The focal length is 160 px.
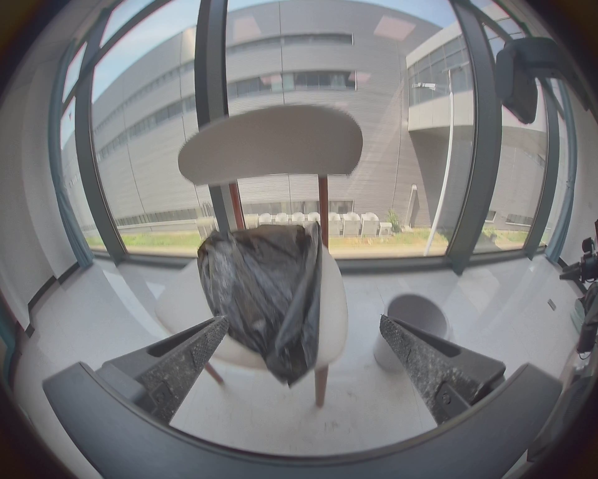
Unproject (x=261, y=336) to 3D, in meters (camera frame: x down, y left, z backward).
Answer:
(0.128, 0.049, -0.193)

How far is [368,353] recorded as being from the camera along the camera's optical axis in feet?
1.748

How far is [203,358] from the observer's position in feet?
0.213

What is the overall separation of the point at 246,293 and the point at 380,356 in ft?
1.849

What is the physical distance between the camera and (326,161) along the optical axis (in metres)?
0.339

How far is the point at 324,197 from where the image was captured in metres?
0.472

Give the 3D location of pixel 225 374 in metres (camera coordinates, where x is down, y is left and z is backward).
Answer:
(0.512, 0.278, -0.473)

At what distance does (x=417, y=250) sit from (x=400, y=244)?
0.158 metres

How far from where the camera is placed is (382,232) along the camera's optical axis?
3.013 feet

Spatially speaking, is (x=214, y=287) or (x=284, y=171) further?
(x=284, y=171)

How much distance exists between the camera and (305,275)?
0.887 ft

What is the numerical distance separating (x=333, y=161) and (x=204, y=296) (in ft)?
1.287

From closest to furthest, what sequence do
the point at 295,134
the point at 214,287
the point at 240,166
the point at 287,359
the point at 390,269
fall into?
the point at 287,359
the point at 214,287
the point at 295,134
the point at 240,166
the point at 390,269

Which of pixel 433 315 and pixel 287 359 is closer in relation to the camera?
pixel 287 359

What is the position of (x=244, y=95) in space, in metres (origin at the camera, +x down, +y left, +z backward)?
(-0.717, 0.268, -0.615)

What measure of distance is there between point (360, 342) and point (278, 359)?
592 millimetres

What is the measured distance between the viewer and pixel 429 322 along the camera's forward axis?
443 mm

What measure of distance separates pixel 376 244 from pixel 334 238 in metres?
0.273

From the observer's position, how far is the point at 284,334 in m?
0.176

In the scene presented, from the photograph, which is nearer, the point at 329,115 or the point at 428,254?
the point at 329,115

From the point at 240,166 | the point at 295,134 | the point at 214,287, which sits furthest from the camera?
the point at 240,166

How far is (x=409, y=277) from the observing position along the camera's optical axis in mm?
882

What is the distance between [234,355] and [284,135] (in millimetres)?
417
